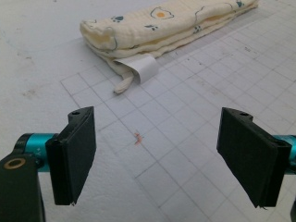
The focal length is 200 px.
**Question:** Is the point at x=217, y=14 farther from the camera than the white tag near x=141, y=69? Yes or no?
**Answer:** yes

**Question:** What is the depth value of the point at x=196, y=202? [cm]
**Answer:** 13.3 centimeters

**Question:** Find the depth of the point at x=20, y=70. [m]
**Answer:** 0.196 meters

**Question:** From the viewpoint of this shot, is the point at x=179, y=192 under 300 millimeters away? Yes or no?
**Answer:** yes

